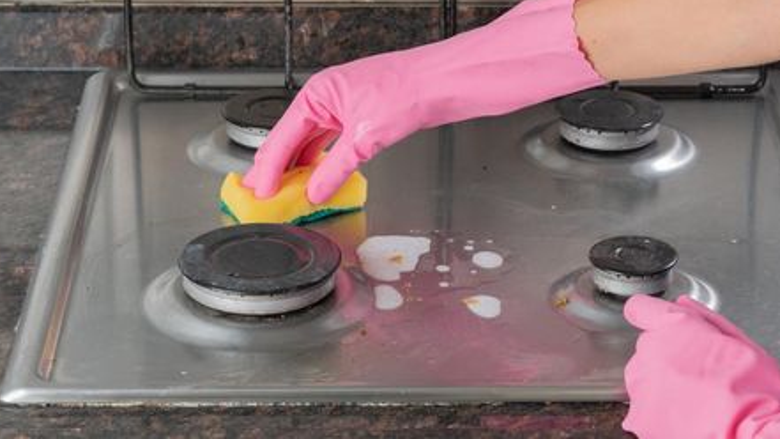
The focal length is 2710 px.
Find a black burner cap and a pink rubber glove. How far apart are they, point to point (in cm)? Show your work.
Black burner cap: pixel (260, 259), depth ≈ 169.9 cm
Pink rubber glove: pixel (427, 91), depth ≈ 175.0 cm
Gap in the image plane ≈ 14.8 cm
Depth gap = 175.0 - 169.9 = 5.1 cm
Straight-line distance = √(gap in the image plane² + depth gap²) = √(14.8² + 5.1²) = 15.7 cm
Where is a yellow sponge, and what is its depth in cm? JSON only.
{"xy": [290, 199], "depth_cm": 180.3}
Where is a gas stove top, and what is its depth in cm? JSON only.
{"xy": [467, 255], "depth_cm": 177.3}
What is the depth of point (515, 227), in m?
1.82
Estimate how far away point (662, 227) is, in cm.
182.9
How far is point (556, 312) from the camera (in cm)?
169.7
